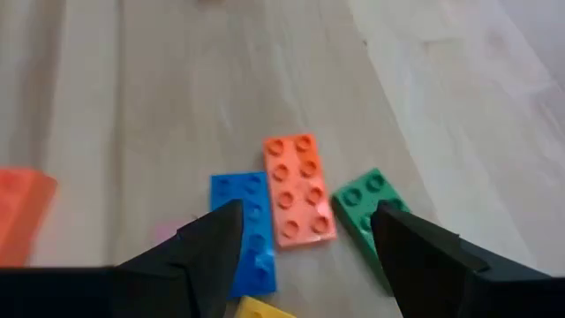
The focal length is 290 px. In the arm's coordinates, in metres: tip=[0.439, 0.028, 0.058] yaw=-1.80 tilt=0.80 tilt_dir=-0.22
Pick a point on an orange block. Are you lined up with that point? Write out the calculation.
Orange block: pixel (297, 189)
Going straight down, the gripper lands at: (303, 234)
Error right in the image ≈ -0.003 m
Error up in the image ≈ 0.024 m
Image right, in the arm's axes = (cos(yaw), sin(yaw)) = (cos(-1.80), sin(-1.80)) = (-0.227, -0.974)
Image up, in the arm's axes = (-sin(yaw), cos(yaw)) = (0.974, -0.227)
Move = error right * image right + error up * image up = -0.003 * (-0.227, -0.974) + 0.024 * (0.974, -0.227) = (0.024, -0.003) m
Goal = tip + move = (0.439, 0.028) + (0.024, -0.003) = (0.463, 0.025) m
Distance to move = sqrt(0.024^2 + (-0.003)^2) = 0.024 m
Lined up (within 0.02 m)? 0.024 >= 0.02, so no
